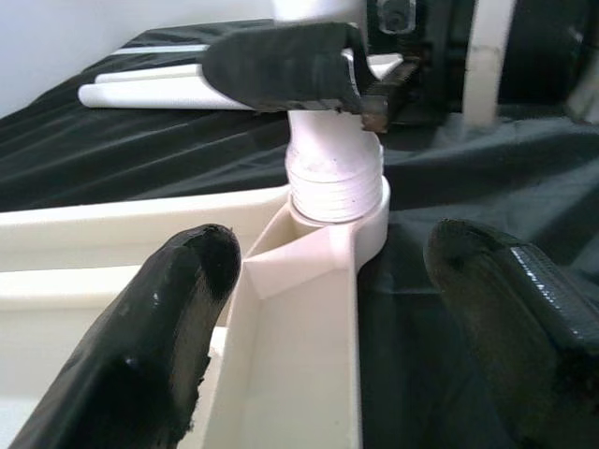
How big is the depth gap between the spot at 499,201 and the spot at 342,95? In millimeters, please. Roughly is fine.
Roughly 128 millimetres.

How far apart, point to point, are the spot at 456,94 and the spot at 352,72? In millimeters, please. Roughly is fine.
Roughly 34 millimetres.

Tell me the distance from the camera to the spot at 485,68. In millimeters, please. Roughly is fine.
Roughly 110 millimetres.

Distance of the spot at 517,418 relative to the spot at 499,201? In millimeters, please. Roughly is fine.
Roughly 206 millimetres.

